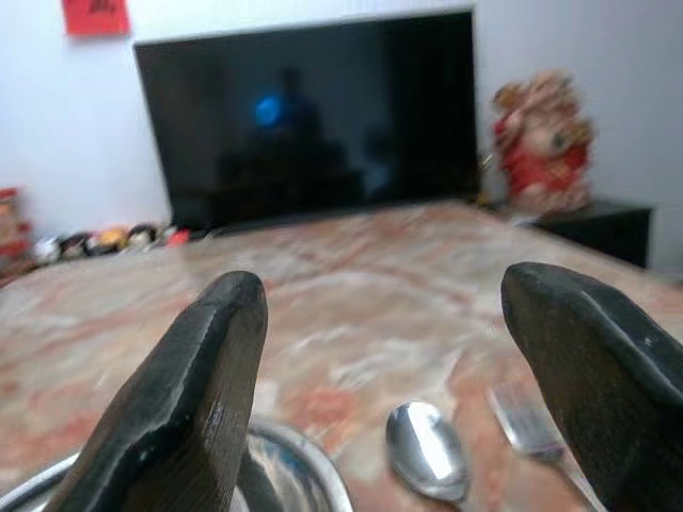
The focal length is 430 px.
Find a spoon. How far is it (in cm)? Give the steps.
Position in the image: (427, 449)
Edges: (390, 464), (462, 446)
Apparent size = √((462 − 390)² + (464 − 446)²) = 74 px
Real size ≈ 4.0 cm
Distance = focal length × real size ÷ apparent size = 430 × 4.0 ÷ 74 = 23.2 cm
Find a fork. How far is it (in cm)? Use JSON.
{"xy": [534, 428], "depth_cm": 25.5}
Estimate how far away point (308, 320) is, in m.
0.446
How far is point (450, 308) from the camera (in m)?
0.429
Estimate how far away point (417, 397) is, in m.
0.300
